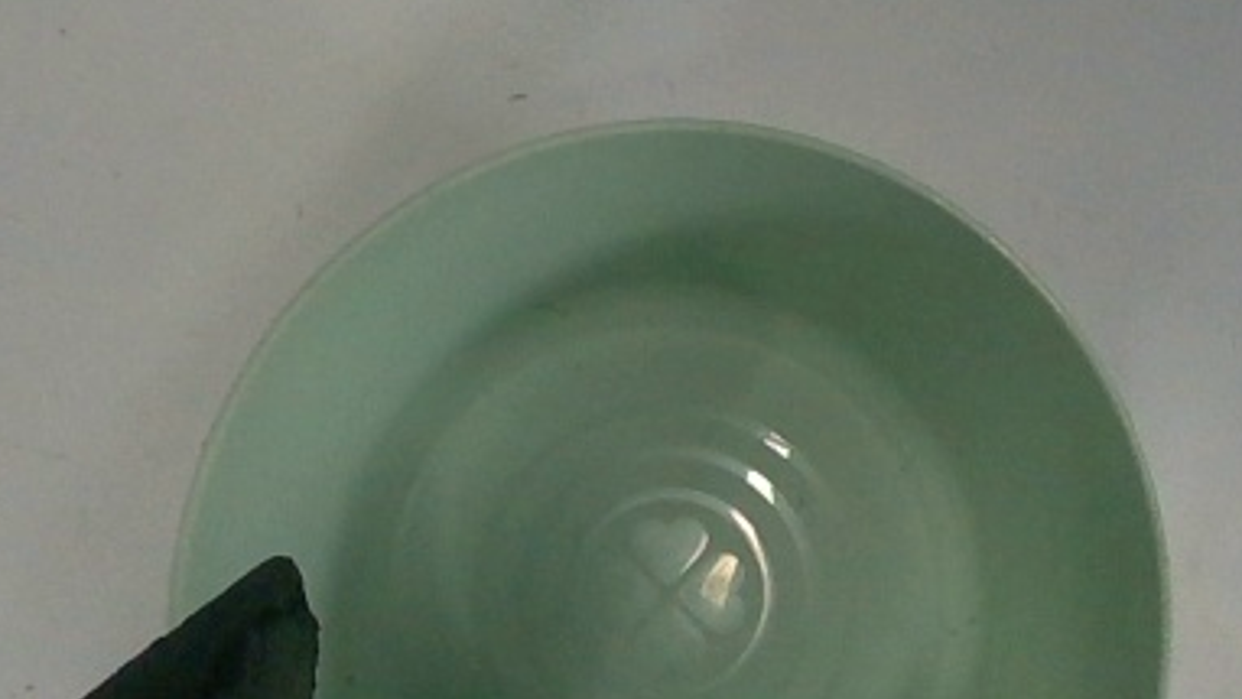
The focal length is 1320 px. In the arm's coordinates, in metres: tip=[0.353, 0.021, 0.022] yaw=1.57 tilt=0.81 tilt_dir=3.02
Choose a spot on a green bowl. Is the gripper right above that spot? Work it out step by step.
Green bowl: at (703, 499)
Going straight down, the gripper lands at: (711, 660)
Error right in the picture ~ -0.002 m
Error up in the picture ~ 0.024 m
Picture right, in the arm's axes = (cos(yaw), sin(yaw)) = (cos(1.57), sin(1.57)) = (0.001, 1.000)
Picture up, in the arm's axes = (-sin(yaw), cos(yaw)) = (-1.000, 0.001)
Move = error right * picture right + error up * picture up = -0.002 * (0.001, 1.000) + 0.024 * (-1.000, 0.001) = (-0.024, -0.002) m
Goal = tip + move = (0.353, 0.021) + (-0.024, -0.002) = (0.329, 0.019) m
Distance to move = sqrt((-0.024)**2 + (-0.002)**2) = 0.024 m
Lined up (within 0.02 m)? 0.024 >= 0.02, so no
